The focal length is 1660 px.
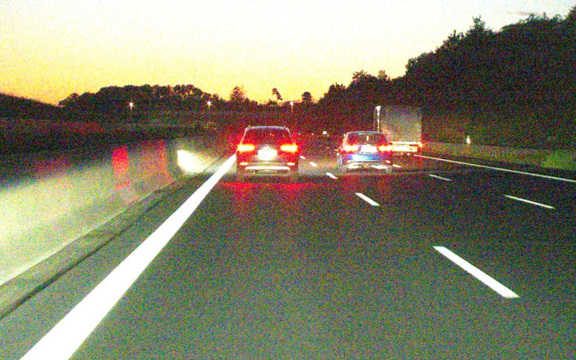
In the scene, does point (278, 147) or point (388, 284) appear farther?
point (278, 147)

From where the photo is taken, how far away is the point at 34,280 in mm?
16614

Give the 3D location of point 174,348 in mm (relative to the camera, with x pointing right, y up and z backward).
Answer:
(-784, -1157, -11493)

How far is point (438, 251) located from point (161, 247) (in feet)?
11.2

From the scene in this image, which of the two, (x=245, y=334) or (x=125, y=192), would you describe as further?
(x=125, y=192)

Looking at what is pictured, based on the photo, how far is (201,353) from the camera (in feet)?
36.6

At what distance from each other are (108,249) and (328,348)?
9.10 metres

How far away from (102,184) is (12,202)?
27.9 feet

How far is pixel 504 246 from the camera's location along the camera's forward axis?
853 inches

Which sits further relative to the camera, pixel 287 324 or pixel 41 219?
pixel 41 219

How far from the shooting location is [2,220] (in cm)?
1632

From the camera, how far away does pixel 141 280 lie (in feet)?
53.6

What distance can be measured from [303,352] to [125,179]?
18.5 meters

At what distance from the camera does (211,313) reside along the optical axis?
1343cm

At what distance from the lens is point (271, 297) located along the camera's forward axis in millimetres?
14987

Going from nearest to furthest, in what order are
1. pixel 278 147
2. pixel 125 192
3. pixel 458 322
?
pixel 458 322
pixel 125 192
pixel 278 147

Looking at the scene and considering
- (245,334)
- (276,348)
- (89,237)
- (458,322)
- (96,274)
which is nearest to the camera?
(276,348)

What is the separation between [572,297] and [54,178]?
7585mm

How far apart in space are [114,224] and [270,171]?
1954 centimetres

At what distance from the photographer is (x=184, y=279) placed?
16.6 m

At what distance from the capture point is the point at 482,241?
22.5m

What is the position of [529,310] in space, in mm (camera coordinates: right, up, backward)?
(2053, -1101, -14101)

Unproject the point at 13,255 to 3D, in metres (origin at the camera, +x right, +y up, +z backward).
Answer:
(-2.70, -0.74, -16.31)
